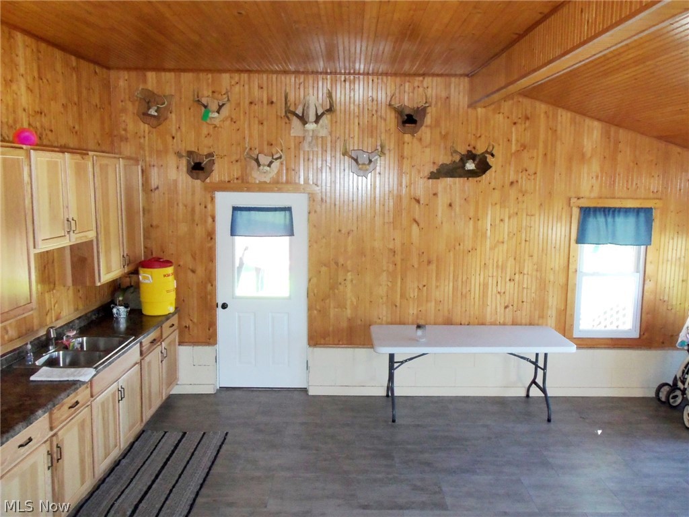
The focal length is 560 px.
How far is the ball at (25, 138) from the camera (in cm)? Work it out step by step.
Edges: (12, 137), (37, 137)
True size ≈ 16.4 cm
Apparent size = 37 − 12 = 25 px
Distance = focal length × true size ÷ apparent size = 560 × 16.4 ÷ 25 = 367.4 cm
